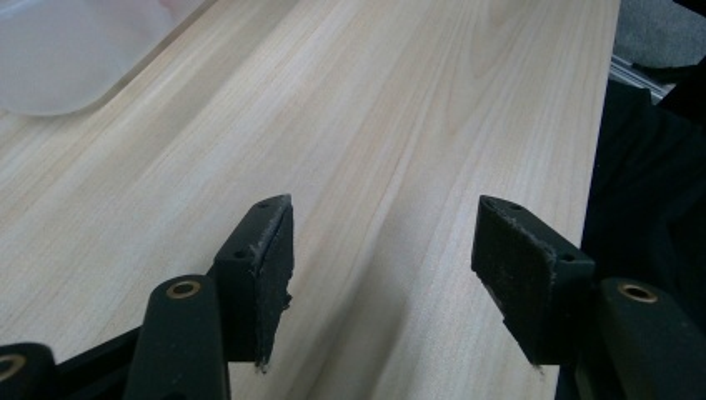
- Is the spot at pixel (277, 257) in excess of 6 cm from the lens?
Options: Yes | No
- Yes
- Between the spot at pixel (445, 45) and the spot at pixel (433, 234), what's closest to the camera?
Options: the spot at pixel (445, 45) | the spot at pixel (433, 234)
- the spot at pixel (433, 234)
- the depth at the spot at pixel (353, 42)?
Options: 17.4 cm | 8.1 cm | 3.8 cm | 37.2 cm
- 17.4 cm
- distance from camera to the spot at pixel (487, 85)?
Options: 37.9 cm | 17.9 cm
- 17.9 cm
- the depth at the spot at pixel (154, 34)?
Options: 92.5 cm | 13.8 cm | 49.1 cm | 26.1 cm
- 13.8 cm
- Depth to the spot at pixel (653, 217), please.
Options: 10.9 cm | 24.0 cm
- 24.0 cm
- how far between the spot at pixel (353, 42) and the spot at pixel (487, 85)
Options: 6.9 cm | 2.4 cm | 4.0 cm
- 6.9 cm
